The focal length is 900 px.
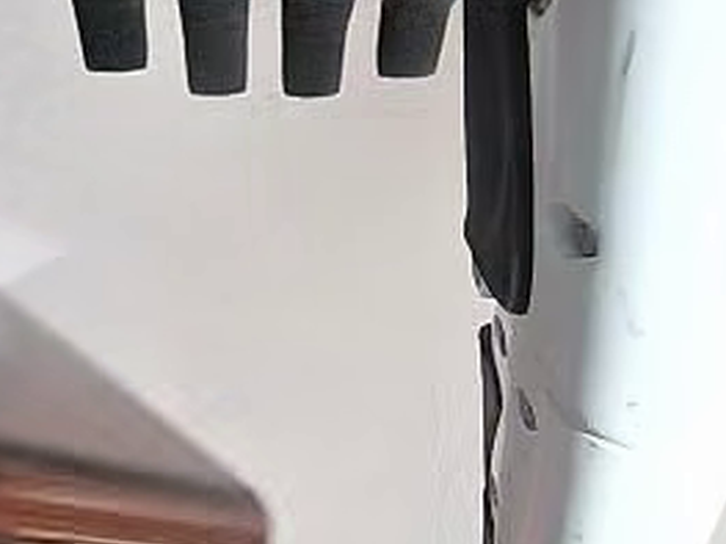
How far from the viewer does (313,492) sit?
103.8 centimetres

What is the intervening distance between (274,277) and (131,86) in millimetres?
269

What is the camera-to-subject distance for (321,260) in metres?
1.001

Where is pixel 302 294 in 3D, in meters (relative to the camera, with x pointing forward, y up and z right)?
(0.981, -0.023, -0.069)

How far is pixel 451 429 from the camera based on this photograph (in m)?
1.262

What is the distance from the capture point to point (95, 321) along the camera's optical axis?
77.1 cm

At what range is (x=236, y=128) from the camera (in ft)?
2.864

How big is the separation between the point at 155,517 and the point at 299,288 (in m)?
0.583

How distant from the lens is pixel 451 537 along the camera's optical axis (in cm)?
129.5

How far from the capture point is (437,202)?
1.174 meters

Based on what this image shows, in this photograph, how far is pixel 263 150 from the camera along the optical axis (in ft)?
2.973

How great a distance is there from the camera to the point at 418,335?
1.172 m

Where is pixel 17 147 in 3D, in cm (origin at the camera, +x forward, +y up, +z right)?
(68.3, 9.7, -27.4)

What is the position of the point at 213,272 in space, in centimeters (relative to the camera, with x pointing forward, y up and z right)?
(87.4, 0.0, -14.8)
